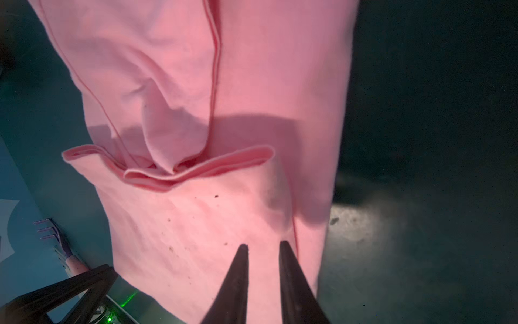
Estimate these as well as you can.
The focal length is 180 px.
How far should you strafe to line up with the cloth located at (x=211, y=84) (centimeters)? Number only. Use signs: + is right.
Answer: -2.4
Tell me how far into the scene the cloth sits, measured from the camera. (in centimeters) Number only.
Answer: 9.6
